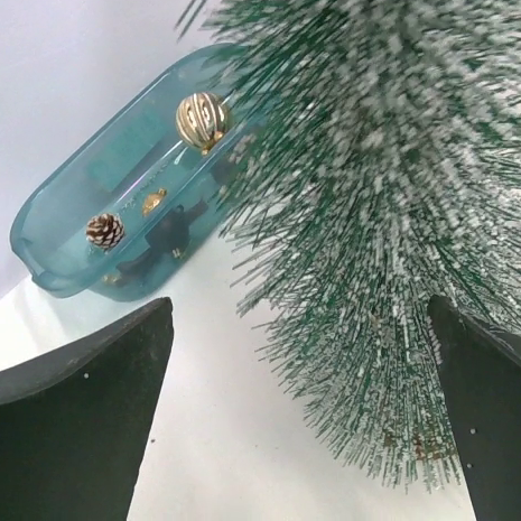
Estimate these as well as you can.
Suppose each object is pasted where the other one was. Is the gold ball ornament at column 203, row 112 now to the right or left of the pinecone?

Left

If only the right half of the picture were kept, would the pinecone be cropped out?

Yes

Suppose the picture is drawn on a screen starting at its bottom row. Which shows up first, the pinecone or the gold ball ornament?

The pinecone

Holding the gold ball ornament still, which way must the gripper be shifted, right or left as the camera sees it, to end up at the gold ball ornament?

Left

